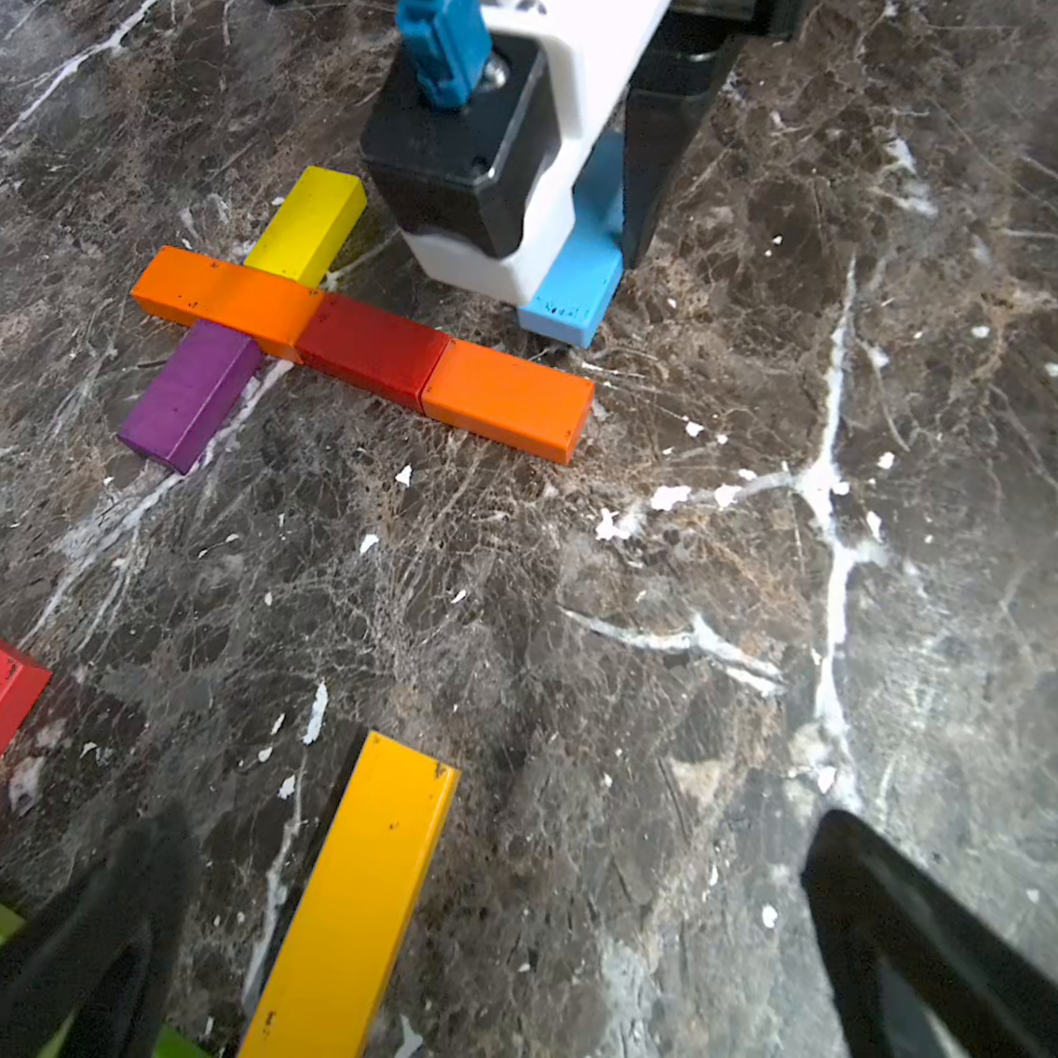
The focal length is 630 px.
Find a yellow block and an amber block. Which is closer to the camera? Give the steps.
Yellow block: pixel (304, 223), depth ≈ 28.5 cm
Amber block: pixel (355, 899), depth ≈ 17.6 cm
Compare the depths: 17.6 < 28.5
Answer: amber block
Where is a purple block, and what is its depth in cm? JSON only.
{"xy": [187, 391], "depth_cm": 25.5}
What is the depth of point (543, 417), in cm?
23.0
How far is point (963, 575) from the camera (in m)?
0.204
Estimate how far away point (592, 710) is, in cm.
20.2
